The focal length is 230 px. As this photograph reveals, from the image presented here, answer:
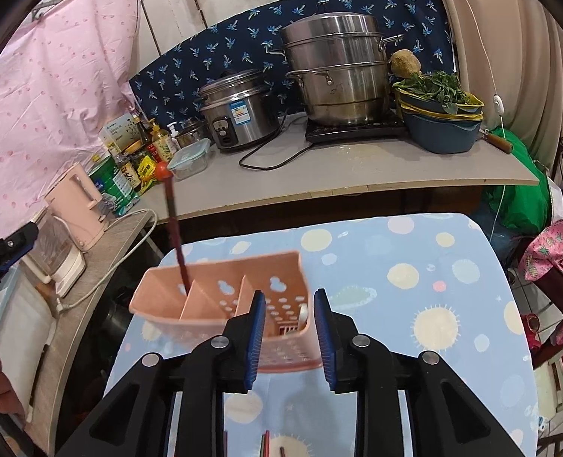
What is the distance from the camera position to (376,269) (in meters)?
0.317

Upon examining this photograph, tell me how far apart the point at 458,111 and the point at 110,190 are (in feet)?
3.346

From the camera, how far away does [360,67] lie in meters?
0.439

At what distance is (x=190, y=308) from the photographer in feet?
0.719

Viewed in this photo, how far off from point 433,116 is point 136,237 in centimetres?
83.1

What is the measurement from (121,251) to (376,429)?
0.600 metres

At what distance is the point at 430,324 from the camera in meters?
0.226

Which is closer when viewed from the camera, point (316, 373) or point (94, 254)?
point (316, 373)

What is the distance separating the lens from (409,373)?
0.060m

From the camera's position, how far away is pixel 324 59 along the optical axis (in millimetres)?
445

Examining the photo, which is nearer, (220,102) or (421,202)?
(421,202)

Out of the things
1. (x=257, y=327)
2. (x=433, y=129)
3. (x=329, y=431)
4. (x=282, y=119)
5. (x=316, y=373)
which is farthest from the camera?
(x=282, y=119)

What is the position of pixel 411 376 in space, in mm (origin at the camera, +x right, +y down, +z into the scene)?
(45, 51, 58)

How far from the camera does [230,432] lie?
0.635 ft

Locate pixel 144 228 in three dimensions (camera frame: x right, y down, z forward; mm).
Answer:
(-407, -5, 607)

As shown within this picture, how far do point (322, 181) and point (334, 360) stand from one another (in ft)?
1.444

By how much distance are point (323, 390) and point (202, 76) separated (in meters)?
1.122

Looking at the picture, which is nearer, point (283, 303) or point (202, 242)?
point (283, 303)

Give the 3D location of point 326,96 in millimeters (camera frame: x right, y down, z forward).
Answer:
(111, -338, 516)

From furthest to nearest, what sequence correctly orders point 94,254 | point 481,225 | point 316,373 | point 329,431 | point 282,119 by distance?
1. point 282,119
2. point 481,225
3. point 94,254
4. point 316,373
5. point 329,431

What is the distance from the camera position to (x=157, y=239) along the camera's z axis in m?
0.677

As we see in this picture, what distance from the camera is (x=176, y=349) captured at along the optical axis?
1.007 feet

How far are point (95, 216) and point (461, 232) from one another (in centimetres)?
94.0
